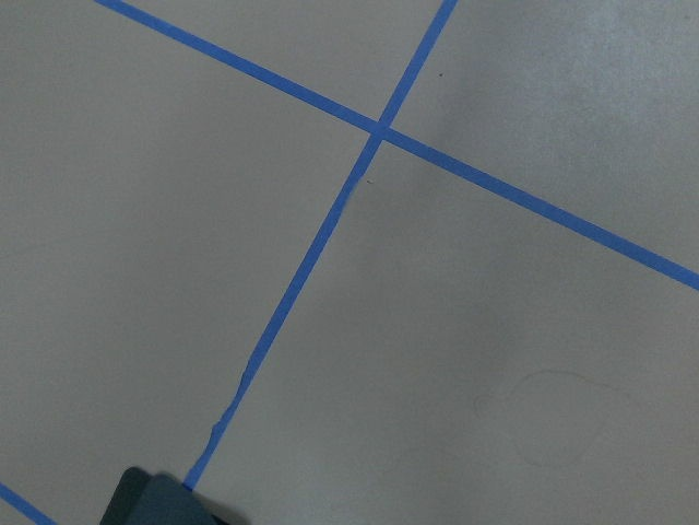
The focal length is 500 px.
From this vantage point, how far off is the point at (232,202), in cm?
approximately 39.5 cm
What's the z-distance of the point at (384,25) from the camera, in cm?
approximately 38.4 cm
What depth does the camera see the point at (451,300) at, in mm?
approximately 363 mm
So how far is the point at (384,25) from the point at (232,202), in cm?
approximately 18.0 cm
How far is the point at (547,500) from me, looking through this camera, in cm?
approximately 34.4 cm
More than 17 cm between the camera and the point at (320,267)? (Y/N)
Y
